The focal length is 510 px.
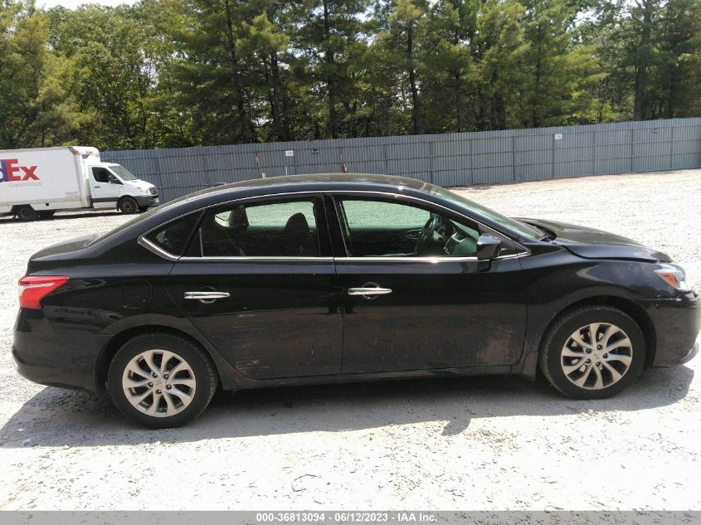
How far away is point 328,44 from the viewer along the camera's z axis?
26.5 m

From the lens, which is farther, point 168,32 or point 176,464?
point 168,32

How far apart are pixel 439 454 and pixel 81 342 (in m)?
2.39

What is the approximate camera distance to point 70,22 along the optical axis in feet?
128

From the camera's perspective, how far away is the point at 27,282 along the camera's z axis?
3.42 meters

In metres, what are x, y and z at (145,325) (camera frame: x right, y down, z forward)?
(-1.35, 0.41, 3.38)

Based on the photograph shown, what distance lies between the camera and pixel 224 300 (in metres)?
3.36

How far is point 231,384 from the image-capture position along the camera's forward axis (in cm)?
349

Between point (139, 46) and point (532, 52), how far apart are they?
26429 mm

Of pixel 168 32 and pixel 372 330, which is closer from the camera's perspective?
pixel 372 330

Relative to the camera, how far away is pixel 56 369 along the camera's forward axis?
3416mm

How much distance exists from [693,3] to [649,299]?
129 ft

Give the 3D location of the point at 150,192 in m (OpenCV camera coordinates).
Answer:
(-8.04, -2.84, 20.70)

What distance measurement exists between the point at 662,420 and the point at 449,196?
202 cm

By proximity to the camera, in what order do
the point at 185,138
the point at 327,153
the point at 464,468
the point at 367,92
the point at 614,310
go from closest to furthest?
the point at 464,468 → the point at 614,310 → the point at 327,153 → the point at 367,92 → the point at 185,138

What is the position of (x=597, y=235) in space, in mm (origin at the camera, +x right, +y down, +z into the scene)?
(1917, -206, 3990)

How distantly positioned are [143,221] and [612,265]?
127 inches

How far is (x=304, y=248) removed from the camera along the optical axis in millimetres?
3506

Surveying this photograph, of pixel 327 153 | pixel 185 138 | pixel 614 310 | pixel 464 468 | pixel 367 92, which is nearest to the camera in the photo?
pixel 464 468

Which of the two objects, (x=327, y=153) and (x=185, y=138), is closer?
(x=327, y=153)

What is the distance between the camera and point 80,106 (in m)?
33.3

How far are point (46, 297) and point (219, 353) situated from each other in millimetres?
1184

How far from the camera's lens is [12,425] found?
11.9ft
